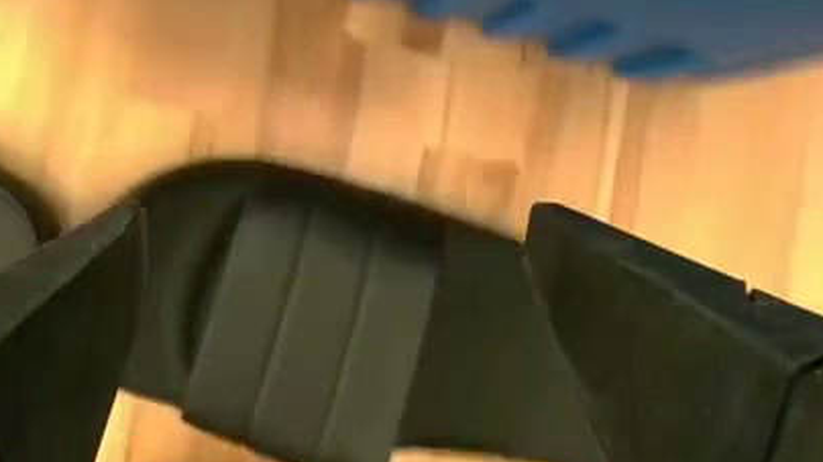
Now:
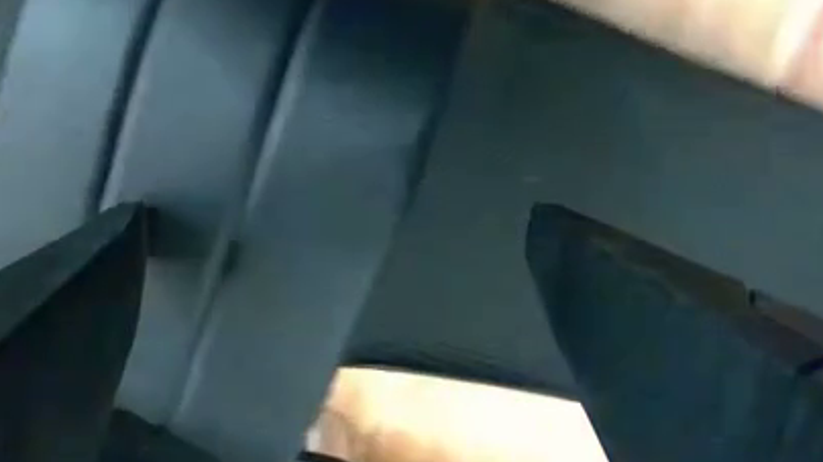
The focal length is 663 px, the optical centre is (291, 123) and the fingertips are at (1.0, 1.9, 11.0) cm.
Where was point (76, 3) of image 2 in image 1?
[265, 232]
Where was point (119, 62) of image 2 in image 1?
[285, 270]
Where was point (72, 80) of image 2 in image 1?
[260, 281]
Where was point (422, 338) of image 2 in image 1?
[450, 430]
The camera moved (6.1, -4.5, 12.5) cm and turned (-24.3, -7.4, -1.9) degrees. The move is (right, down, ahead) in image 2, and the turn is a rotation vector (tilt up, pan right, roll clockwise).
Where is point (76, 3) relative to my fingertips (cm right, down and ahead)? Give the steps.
Same point in image 1: (265, 232)
Lens distortion: small
Corrected for the turn = (265, 232) rotated by (24.3, 7.4, 1.9) degrees = (354, -54)
Shift in x = 354 - 76 = 278 px
Pixels from centre = 354 - 291 = 63 px
Depth = (focal length * move right - pixels from centre * move ahead) / shift = (663 * 6.1 - 63 * 12.5) / 278 = (4044.3 - 787.5) / 278 = 3256.8 / 278 = 11.7 cm
Right of the camera = (x - centre x) * depth / focal length = (76 - 291) * 11.7 / 663 = -3.8 cm
Down from the camera = (y - centre y) * depth / focal length = (3 - 123) * 11.7 / 663 = -2.1 cm
From the fingertips = (right, down, depth) - fingertips = (-3.8, -2.1, 11.7) - (1.0, 1.9, 11.0) = (-4.8, -4.0, 0.7) cm
Between the fingers? no
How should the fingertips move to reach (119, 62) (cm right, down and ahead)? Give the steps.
Same point in image 1: (285, 270)
Lens distortion: small
Corrected for the turn = (285, 270) rotated by (24.3, 7.4, 1.9) degrees = (372, -15)
Shift in x = 372 - 119 = 253 px
Pixels from centre = 372 - 291 = 81 px
Depth = (focal length * move right - pixels from centre * move ahead) / shift = (663 * 6.1 - 81 * 12.5) / 253 = (4044.3 - 1012.5) / 253 = 3031.8 / 253 = 12.0 cm
Right of the camera = (x - centre x) * depth / focal length = (119 - 291) * 12.0 / 663 = -3.1 cm
Down from the camera = (y - centre y) * depth / focal length = (62 - 123) * 12.0 / 663 = -1.1 cm
From the fingertips = (right, down, depth) - fingertips = (-3.1, -1.1, 12.0) - (1.0, 1.9, 11.0) = (-4.1, -3.0, 1.0) cm
Between the fingers? no
